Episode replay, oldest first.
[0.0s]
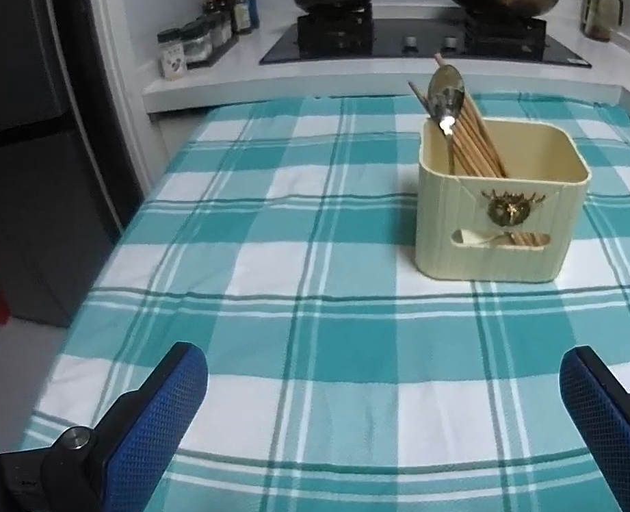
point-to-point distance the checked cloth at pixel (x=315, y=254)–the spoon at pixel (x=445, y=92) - 22 cm.
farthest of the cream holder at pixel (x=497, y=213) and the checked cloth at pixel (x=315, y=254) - The checked cloth.
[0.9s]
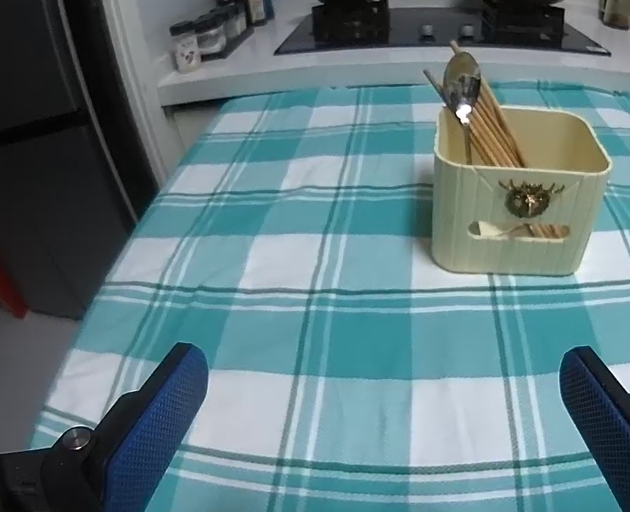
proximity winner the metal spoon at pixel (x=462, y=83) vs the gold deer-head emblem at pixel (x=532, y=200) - The gold deer-head emblem.
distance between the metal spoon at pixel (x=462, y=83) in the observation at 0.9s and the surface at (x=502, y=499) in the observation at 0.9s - 36 cm.
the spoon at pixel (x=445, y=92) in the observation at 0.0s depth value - 38 cm.
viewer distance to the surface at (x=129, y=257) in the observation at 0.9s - 49 cm.
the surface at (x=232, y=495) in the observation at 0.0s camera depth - 28 cm.
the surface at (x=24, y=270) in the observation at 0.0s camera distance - 120 cm.
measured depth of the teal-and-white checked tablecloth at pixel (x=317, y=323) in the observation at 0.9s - 38 cm.
